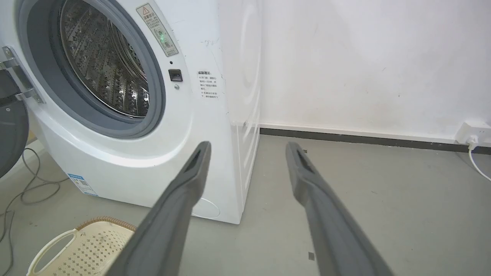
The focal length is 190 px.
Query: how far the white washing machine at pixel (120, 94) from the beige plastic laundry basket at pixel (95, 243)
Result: 49.9 centimetres.
